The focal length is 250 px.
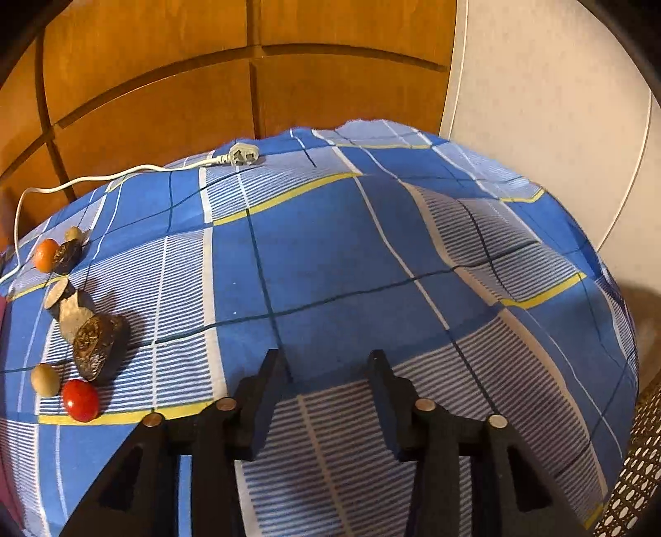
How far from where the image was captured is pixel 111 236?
19.7 cm

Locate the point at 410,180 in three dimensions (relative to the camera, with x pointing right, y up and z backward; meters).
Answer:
(0.100, 0.125, -0.266)

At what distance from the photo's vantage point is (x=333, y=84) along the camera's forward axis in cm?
32.9

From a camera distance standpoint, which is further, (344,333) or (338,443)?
(344,333)

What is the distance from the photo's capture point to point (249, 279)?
16.2 centimetres

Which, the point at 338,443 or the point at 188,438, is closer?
the point at 188,438

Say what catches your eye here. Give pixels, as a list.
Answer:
- beige ball (45, 379)
- tomato (80, 399)
- woven seat (637, 474)

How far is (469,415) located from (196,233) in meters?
0.235

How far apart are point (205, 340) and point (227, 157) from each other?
0.782 feet

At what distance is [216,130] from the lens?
12.81 inches

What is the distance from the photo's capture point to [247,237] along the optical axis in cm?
19.0

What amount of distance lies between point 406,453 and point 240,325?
11.1 centimetres

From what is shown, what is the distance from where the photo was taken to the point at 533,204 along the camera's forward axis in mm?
266

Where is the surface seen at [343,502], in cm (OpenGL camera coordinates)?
(0.8, -9.2, -8.0)

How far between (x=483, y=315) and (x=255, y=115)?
0.414m

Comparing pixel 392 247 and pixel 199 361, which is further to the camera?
pixel 392 247

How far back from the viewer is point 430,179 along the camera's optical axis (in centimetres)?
27.2

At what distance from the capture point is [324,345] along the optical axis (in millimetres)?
133
